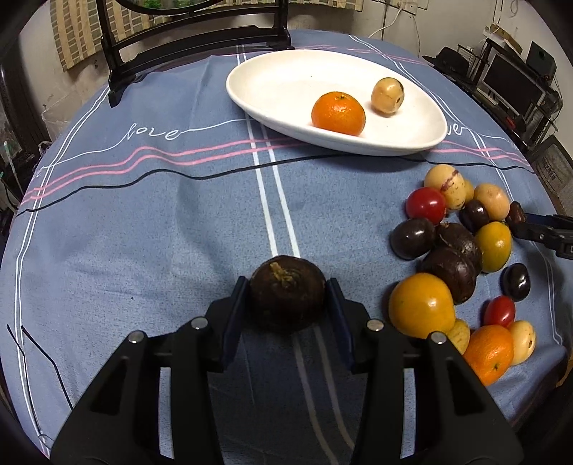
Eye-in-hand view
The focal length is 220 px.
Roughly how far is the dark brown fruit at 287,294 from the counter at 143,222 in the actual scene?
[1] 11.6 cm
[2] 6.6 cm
1
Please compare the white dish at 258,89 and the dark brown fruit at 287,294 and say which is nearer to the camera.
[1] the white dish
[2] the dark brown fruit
2
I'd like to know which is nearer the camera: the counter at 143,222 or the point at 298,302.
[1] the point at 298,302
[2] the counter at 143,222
1
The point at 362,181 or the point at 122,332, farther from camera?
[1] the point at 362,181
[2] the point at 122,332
1
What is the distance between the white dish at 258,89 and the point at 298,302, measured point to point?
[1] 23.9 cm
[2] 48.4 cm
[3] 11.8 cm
1
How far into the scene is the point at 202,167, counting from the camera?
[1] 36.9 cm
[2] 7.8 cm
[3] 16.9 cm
3
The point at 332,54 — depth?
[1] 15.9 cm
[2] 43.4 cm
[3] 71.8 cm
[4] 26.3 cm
4
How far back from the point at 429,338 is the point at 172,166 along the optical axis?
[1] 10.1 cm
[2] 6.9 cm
1
